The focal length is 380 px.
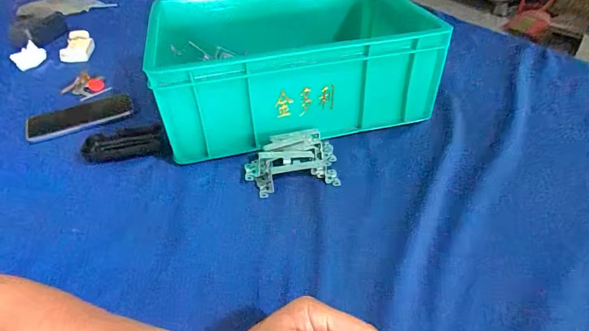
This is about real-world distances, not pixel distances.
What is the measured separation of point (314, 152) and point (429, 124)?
195 mm

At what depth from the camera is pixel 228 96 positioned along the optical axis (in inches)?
19.53

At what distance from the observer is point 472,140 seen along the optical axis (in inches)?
21.79

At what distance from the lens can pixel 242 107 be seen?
1.678 ft

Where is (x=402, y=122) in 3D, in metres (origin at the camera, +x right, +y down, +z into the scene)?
(0.163, -0.065, 0.576)

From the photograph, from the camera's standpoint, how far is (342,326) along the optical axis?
0.897 feet

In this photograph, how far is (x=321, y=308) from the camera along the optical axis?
11.20 inches

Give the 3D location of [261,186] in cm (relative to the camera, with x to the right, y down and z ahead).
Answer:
(-4.3, 2.8, 49.6)

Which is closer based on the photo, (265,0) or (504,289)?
(504,289)

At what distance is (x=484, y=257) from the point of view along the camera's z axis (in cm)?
40.6

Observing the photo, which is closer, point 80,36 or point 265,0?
point 265,0

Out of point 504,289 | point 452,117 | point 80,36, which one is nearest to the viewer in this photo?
point 504,289

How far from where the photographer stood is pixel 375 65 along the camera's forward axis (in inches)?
19.97

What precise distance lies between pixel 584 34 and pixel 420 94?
188.7 centimetres

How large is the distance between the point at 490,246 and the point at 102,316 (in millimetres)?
385

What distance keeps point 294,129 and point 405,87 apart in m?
0.17

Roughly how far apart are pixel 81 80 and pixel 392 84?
582 mm

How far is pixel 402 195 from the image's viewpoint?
1.570ft

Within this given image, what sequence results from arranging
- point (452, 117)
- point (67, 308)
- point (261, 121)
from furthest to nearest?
point (452, 117), point (261, 121), point (67, 308)

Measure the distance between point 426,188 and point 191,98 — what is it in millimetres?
317

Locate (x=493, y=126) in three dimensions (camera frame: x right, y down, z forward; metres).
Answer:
(0.301, -0.058, 0.579)

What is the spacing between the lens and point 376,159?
52.7 centimetres
